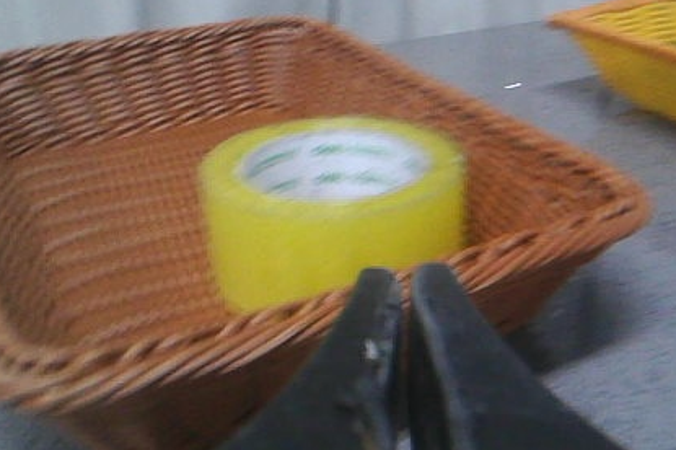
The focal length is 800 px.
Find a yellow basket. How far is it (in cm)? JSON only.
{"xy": [649, 43], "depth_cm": 50.4}
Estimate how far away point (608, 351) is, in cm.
32.5
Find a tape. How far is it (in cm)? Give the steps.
Position in the image: (388, 207)
Edge pixels: (207, 230), (464, 170)
Apparent size = √((464 − 207)² + (230 − 170)²) = 264 px
Real size ≈ 10.7 cm
Distance from the camera = focal length × real size ÷ apparent size = 800 × 10.7 ÷ 264 = 32.4 cm
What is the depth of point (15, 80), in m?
0.47
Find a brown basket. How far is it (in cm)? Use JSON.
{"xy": [88, 320], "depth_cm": 32.7}
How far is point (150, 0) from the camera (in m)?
0.66
